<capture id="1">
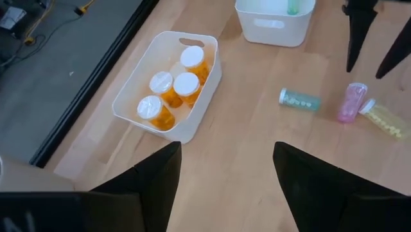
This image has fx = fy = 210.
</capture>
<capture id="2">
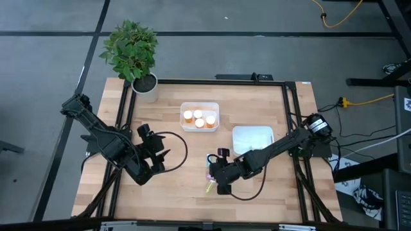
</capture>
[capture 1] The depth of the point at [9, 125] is 74.2 in.
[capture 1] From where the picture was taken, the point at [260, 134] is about 14.4 in away.
